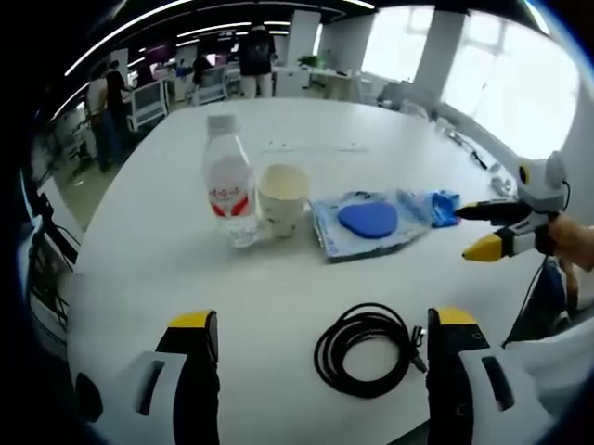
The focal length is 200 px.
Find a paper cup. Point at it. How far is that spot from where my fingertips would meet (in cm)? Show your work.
Where the fingertips would meet: at (311, 305), depth ≈ 12.4 cm
Paper cup: at (283, 190), depth ≈ 24.6 cm
Ahead = object depth − fingertip depth = 24.6 − 12.4 = 12.2 cm
Right of the fingertips ≈ -3.8 cm
Down from the fingertips ≈ -10.0 cm
Distance = √(ahead² + right² + down²) = √(12.2² + (-3.8)² + (-10.0)²) = 16.2 cm
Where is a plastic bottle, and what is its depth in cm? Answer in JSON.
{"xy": [227, 169], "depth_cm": 16.8}
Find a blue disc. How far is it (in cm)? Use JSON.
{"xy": [374, 220], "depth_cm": 31.3}
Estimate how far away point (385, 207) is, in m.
0.340
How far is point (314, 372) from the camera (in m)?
0.170
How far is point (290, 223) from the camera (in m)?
0.258
